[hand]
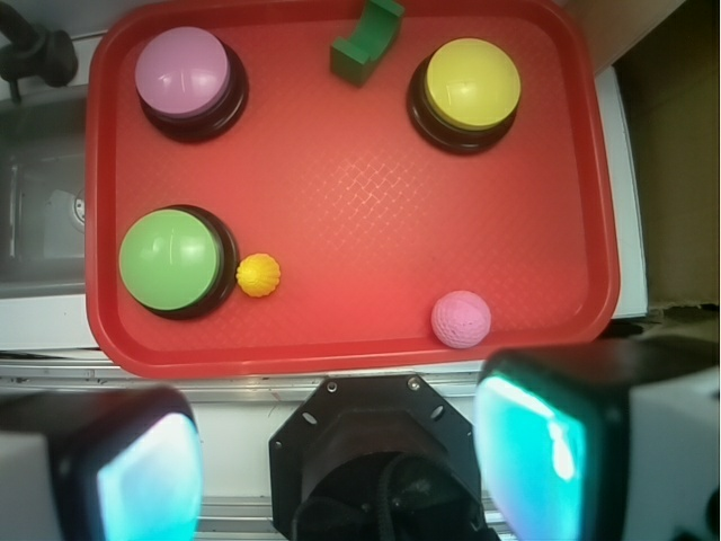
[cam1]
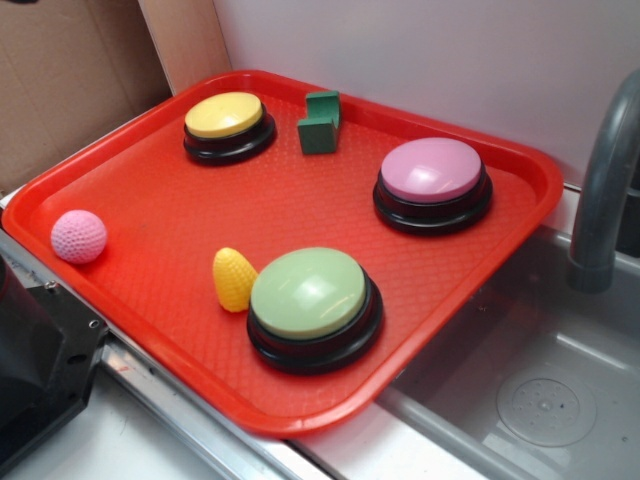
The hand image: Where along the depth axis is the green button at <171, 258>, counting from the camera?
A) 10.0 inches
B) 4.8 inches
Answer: A
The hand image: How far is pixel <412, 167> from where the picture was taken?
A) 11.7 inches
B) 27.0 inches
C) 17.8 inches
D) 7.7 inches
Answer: A
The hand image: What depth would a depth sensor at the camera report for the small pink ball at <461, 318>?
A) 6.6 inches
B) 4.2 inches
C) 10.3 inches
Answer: C
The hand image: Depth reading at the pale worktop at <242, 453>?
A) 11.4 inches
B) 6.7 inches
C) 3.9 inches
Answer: A
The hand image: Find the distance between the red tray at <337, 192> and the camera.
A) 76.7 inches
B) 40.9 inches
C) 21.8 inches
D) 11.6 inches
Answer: D
